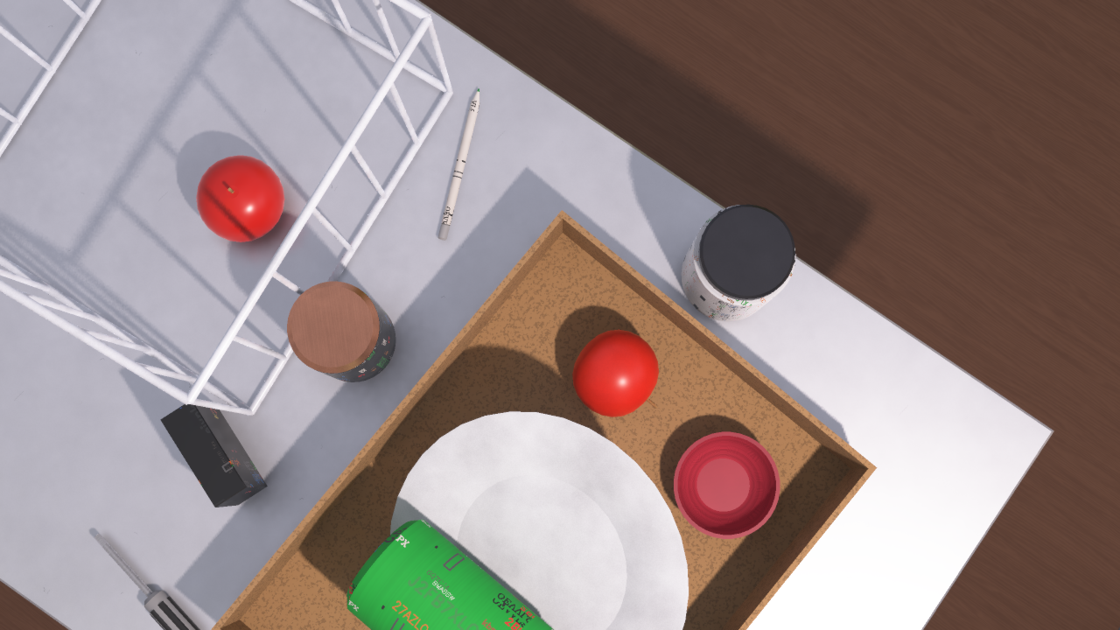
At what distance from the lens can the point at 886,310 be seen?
1925mm

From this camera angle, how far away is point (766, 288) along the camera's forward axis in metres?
1.12

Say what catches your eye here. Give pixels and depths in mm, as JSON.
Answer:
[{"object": "can", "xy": [340, 332], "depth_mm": 1141}, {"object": "box", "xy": [213, 454], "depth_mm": 1170}]

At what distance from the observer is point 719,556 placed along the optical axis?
124.3 centimetres

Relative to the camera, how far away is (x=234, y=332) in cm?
104.9

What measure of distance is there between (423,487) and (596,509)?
5.25 inches

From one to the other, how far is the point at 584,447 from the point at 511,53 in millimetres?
920

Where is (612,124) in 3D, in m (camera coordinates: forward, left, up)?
(1.947, -0.064, 0.231)

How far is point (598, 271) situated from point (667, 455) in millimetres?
154

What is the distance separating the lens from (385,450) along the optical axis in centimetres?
125.2

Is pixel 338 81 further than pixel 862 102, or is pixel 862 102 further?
pixel 862 102

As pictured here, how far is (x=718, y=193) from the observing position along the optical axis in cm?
193.9

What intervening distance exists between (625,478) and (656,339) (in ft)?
0.54

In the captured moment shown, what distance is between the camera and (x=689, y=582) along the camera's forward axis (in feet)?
4.07

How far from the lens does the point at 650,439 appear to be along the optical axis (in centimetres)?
125.2

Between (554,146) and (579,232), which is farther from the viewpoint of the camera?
(554,146)

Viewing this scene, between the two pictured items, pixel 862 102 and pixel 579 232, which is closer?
pixel 579 232

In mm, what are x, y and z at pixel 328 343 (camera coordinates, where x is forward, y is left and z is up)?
(1140, 164, -20)
